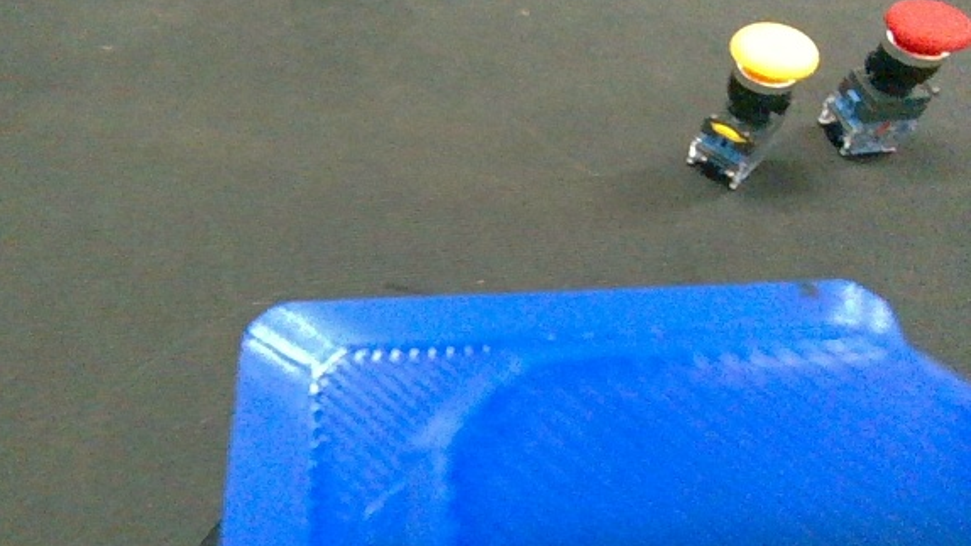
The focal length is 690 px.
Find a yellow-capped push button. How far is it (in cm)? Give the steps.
Pixel: (773, 53)
Edges: (731, 53), (817, 53)
Apparent span = 817 − 731 = 86 px
Physical span ≈ 3.9 cm
Depth = focal length × physical span / apparent span = 690 × 3.9 / 86 = 31.3 cm
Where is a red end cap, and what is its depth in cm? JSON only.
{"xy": [927, 27], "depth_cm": 33.0}
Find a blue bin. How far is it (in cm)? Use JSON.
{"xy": [691, 470], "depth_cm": 6.2}
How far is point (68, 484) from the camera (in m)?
0.277
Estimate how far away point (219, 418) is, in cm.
29.5
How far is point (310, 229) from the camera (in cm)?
36.0
